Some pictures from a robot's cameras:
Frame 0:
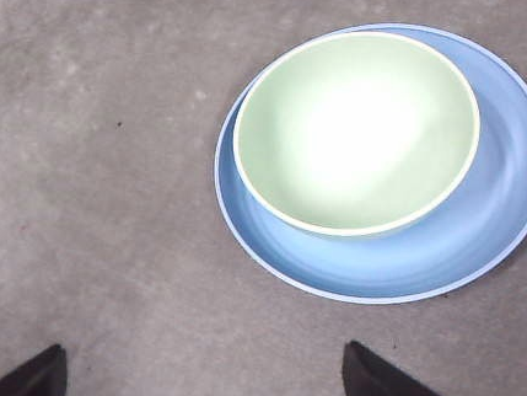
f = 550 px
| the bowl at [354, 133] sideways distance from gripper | 10.4 cm right. |
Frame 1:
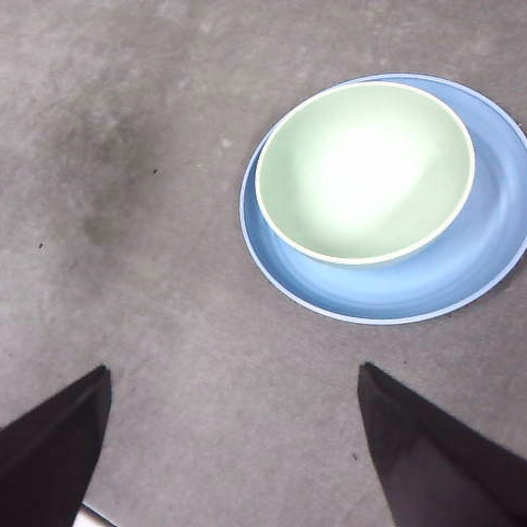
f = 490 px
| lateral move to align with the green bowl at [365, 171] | 10.2 cm right. |
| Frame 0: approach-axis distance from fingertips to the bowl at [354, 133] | 27.9 cm. |
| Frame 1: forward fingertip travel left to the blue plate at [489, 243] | 20.9 cm. |
